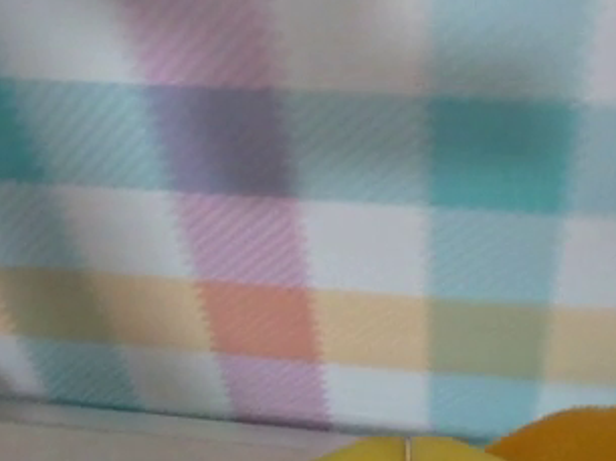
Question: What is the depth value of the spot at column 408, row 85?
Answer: 17.9 in

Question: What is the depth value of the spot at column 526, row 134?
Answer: 18.2 in

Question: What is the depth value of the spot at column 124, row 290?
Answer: 25.1 in

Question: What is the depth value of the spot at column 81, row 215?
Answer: 23.2 in

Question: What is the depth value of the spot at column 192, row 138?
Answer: 20.4 in

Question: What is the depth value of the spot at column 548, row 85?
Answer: 17.1 in

